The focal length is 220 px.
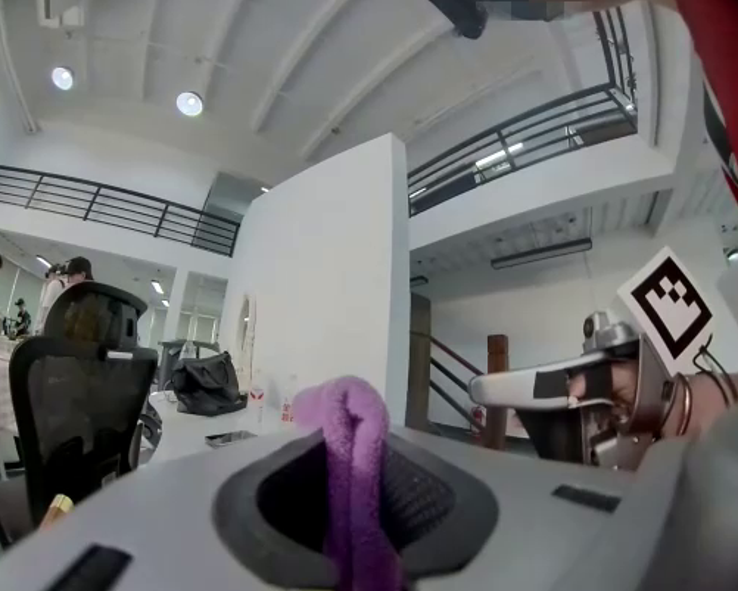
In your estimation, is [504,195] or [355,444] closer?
[355,444]

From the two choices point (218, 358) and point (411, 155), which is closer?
point (218, 358)

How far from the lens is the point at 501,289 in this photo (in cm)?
286.8

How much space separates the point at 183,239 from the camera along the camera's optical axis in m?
3.178

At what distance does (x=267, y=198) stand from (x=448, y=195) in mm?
2240

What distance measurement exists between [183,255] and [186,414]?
366.2 centimetres

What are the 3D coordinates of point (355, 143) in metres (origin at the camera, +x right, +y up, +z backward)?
(-0.250, 3.554, -4.723)

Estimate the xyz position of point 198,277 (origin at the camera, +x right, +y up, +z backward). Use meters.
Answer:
(-3.034, 0.381, -3.333)

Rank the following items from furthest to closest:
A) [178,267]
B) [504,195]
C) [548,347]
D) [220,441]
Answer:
[178,267] → [548,347] → [504,195] → [220,441]

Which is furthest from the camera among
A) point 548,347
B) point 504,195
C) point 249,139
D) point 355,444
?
point 249,139

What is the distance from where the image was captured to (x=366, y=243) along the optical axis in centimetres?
84.0

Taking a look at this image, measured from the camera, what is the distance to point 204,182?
360.5 cm

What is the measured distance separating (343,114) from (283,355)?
16.146 feet

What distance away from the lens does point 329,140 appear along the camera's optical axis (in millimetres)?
4639

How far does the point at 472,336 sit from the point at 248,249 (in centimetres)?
325.2

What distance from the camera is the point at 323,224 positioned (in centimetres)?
115.2

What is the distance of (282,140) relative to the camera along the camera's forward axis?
4556mm

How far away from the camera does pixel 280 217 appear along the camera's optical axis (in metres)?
1.829

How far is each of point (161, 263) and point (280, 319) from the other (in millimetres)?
3261

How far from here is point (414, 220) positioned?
2.617 metres

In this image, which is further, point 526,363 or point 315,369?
point 526,363

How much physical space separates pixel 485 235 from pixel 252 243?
2.609m

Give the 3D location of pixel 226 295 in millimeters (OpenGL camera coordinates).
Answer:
(-2394, 40, -3307)
